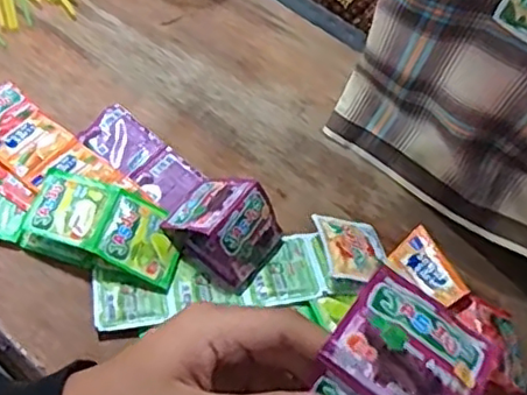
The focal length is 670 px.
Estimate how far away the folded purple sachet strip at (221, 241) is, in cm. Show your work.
Edge pixels: (186, 259), (261, 184)
Actual size ≈ 10.0 cm
Size in pixels = √((261 - 186)² + (259 - 184)²) = 106 px
Depth = focal length · actual size / size in pixels = 670 · 10.0 / 106 = 63.2 cm
